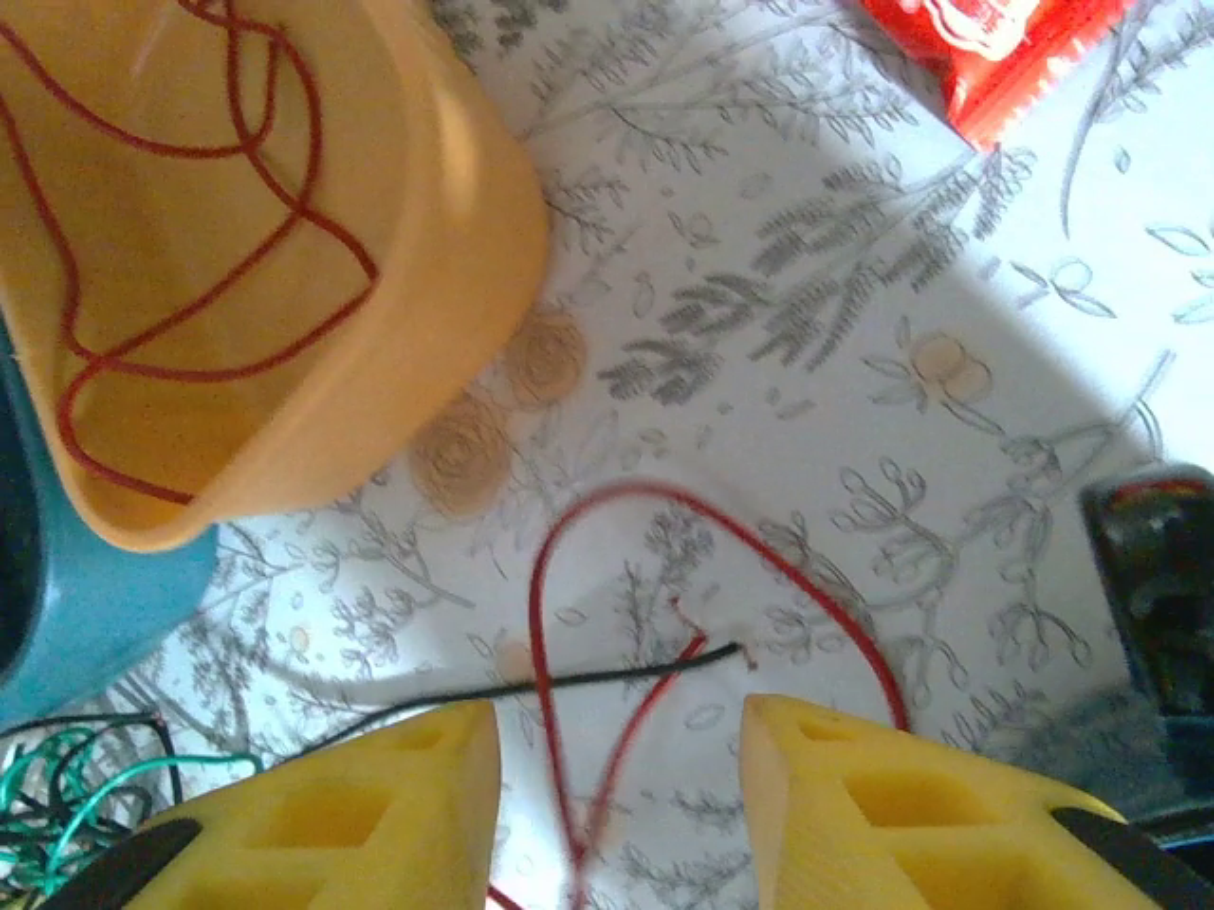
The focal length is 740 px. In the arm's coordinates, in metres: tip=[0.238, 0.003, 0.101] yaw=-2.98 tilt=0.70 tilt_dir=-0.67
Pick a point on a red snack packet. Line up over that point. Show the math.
Red snack packet: at (996, 52)
Going straight down, the gripper lands at: (812, 624)
Gap right in the image: about 0.044 m
Gap up in the image: about 0.117 m
Image right, in the arm's axes = (cos(yaw), sin(yaw)) = (cos(-2.98), sin(-2.98)) = (-0.987, -0.161)
Image up, in the arm's axes = (-sin(yaw), cos(yaw)) = (0.161, -0.987)
Move = gap right * image right + gap up * image up = 0.044 * (-0.987, -0.161) + 0.117 * (0.161, -0.987) = (-0.025, -0.123) m
New position = tip + move = (0.238, 0.003) + (-0.025, -0.123) = (0.213, -0.120) m
Length of the move = sqrt((-0.025)^2 + (-0.123)^2) = 0.126 m
Already lined up (within 0.02 m)? 0.126 >= 0.02, so no
